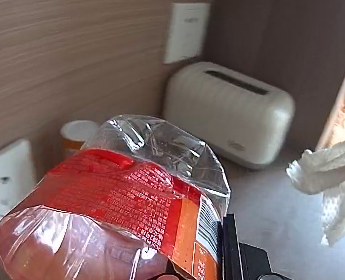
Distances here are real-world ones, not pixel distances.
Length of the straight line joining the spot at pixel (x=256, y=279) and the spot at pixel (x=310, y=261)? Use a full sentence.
The direct distance between the spot at pixel (x=256, y=279) and the spot at pixel (x=310, y=261) works out to 25.2 centimeters.
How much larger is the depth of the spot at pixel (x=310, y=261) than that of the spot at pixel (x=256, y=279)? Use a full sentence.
How much farther the spot at pixel (x=310, y=261) is than the spot at pixel (x=256, y=279) from the camera: 20.1 centimeters.
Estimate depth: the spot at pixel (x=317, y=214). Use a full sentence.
Judging by eye, the spot at pixel (x=317, y=214) is 34.0 centimeters from the camera.
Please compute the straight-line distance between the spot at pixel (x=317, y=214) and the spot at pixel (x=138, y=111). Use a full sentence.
Between the spot at pixel (x=317, y=214) and the spot at pixel (x=138, y=111), the distance is 27.4 centimeters.
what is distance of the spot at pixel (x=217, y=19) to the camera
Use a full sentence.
Looking through the camera, the spot at pixel (x=217, y=19) is about 44.8 centimeters away.
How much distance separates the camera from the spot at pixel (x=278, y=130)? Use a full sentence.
Seen from the camera, the spot at pixel (x=278, y=130) lies at a depth of 37.0 centimeters.
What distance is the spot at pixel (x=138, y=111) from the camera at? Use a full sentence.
The spot at pixel (x=138, y=111) appears at a camera distance of 40.8 centimeters.
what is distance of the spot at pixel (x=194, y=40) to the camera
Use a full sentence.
The spot at pixel (x=194, y=40) appears at a camera distance of 43.3 centimeters.
